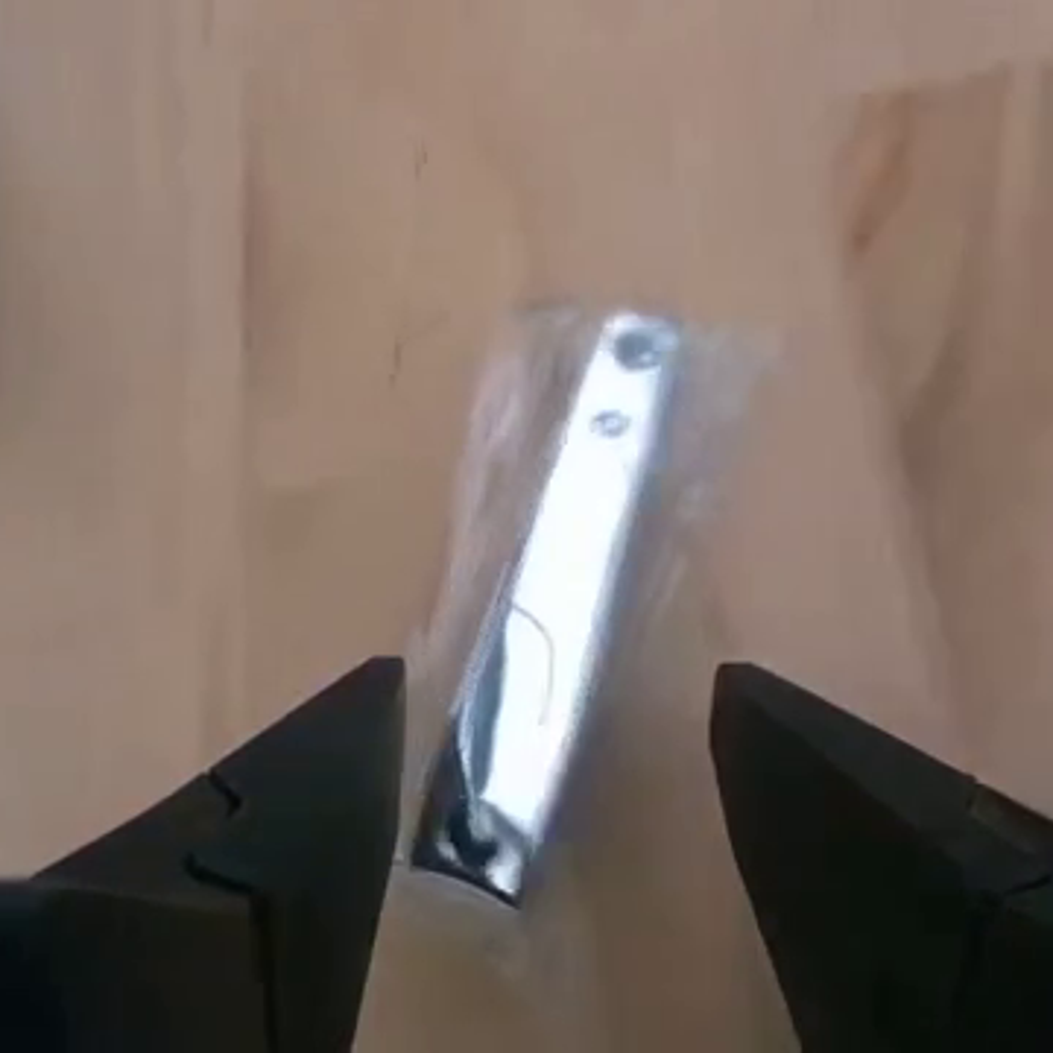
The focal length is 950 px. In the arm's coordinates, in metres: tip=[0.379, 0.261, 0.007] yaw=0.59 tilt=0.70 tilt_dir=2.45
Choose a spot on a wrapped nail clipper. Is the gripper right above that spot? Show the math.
Wrapped nail clipper: at (557, 601)
Where the gripper would land: (595, 706)
Gap right in the image: about -0.004 m
Gap up in the image: about 0.014 m
Image right, in the arm's axes = (cos(yaw), sin(yaw)) = (cos(0.59), sin(0.59)) = (0.831, 0.556)
Image up, in the arm's axes = (-sin(yaw), cos(yaw)) = (-0.556, 0.831)
Move = gap right * image right + gap up * image up = -0.004 * (0.831, 0.556) + 0.014 * (-0.556, 0.831) = (-0.011, 0.009) m
Goal = tip + move = (0.379, 0.261) + (-0.011, 0.009) = (0.368, 0.270) m
Distance to move = sqrt((-0.011)^2 + 0.009^2) = 0.014 m
Lined up (within 0.02 m)? 0.014 < 0.02, so yes
